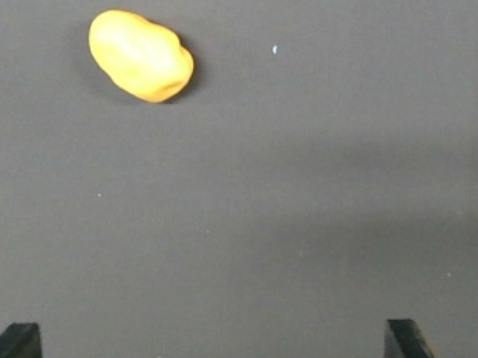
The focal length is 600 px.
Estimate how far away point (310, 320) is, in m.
0.601
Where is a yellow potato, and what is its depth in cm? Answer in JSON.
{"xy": [141, 54], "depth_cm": 49.4}
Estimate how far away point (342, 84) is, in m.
0.547
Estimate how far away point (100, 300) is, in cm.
60.1
